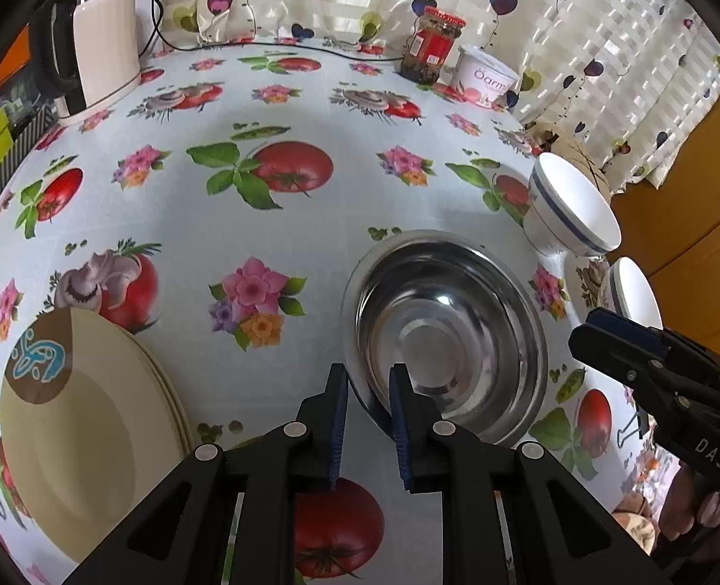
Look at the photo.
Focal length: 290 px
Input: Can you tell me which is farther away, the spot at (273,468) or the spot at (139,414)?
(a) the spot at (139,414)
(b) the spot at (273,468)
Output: a
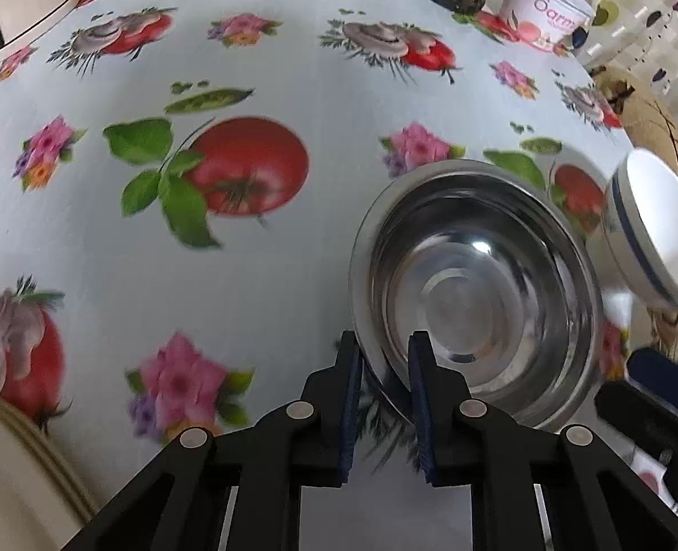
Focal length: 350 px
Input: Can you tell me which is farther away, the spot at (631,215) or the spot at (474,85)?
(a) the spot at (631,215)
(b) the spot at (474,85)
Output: b
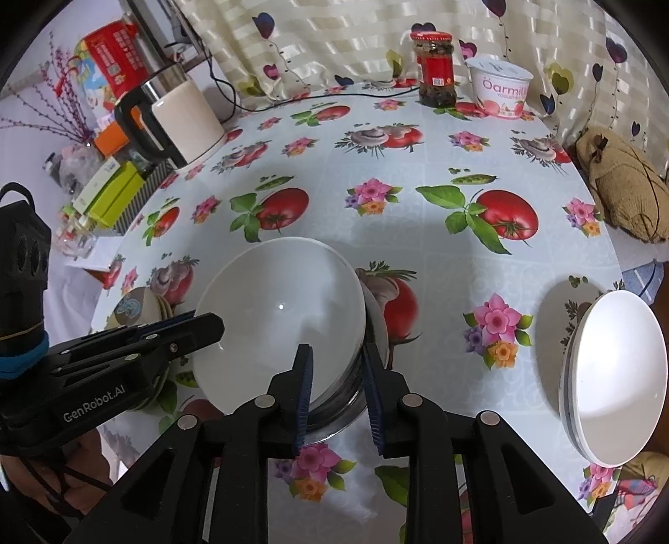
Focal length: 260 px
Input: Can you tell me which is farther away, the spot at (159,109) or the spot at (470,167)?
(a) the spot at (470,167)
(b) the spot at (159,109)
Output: b
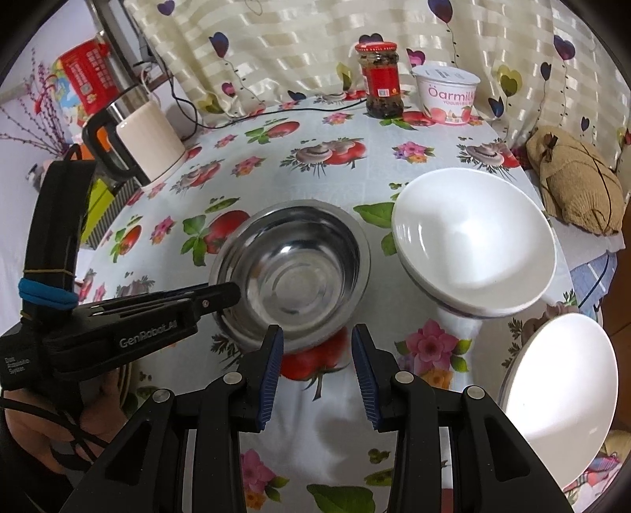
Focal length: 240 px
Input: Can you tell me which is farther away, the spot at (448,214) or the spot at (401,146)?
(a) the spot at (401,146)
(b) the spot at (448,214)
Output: a
